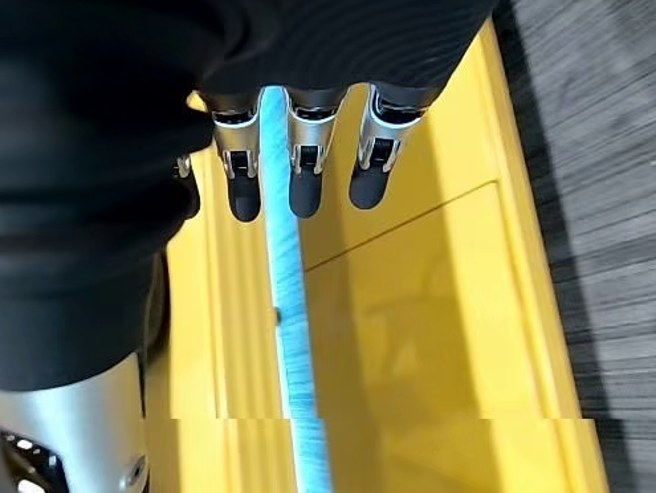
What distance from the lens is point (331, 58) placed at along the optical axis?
0.261 feet

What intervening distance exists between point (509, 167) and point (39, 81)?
0.42 meters

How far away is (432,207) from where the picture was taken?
18.23 inches

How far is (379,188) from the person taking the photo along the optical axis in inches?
6.56

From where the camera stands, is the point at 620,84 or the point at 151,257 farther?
the point at 620,84

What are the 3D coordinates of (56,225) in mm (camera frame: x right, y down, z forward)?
(-35, -3, 51)

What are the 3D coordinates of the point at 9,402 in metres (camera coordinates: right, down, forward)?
(-0.053, 0.026, 0.063)

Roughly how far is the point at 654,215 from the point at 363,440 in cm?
38.6

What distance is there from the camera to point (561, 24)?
1.687 feet

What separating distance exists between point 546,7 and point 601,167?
0.20m

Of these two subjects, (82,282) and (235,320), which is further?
(235,320)

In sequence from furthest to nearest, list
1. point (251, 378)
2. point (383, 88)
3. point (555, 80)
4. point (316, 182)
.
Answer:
point (555, 80), point (251, 378), point (316, 182), point (383, 88)

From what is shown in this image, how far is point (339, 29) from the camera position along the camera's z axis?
72 millimetres

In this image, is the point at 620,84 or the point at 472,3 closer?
the point at 472,3

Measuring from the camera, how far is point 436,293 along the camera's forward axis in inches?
17.67

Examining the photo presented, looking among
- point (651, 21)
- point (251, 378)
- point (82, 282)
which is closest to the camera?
point (82, 282)

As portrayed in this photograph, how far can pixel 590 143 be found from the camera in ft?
1.57

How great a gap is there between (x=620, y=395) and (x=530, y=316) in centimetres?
15.2

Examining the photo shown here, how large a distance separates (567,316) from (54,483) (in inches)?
19.99

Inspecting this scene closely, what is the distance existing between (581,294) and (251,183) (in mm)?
432

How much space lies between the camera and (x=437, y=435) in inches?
16.92

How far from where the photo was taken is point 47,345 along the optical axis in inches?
2.33

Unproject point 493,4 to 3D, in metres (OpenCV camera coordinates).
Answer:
(0.028, -0.042, 0.080)
